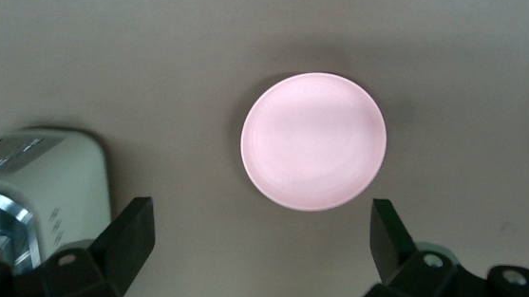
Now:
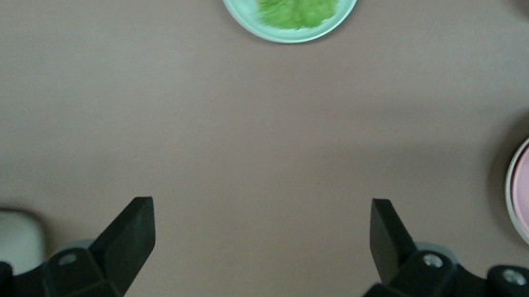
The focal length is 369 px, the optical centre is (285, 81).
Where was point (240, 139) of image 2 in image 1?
[313, 58]
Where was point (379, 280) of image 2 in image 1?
on the gripper
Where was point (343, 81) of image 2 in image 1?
[423, 0]
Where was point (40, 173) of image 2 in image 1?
[94, 92]
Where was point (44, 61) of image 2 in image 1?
out of view
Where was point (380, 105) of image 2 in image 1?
[458, 27]
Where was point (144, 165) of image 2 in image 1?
[210, 85]
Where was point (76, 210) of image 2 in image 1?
[136, 131]
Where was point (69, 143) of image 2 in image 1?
[126, 60]
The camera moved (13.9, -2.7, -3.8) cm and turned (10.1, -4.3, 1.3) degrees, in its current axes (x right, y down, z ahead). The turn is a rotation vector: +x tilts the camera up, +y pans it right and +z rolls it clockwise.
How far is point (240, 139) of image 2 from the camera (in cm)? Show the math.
In image 1: (313, 58)
Lens distortion: small
Without the rotation = (313, 58) rotated by (-10.1, 4.3, -1.3) degrees = (342, 122)
Disparity in x = 342 - 240 = 102 px
Pixels from centre = 342 - 285 = 57 px
Depth = (focal length * move right - pixels from centre * move ahead) / disparity = (369 * 13.9 - 57 * (-3.8)) / 102 = (5129.1 - (-216.6)) / 102 = 5345.7 / 102 = 52.4 cm
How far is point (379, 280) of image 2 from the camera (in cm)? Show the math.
In image 1: it moves with the camera, so can't triangulate
Depth ~ 52.8 cm
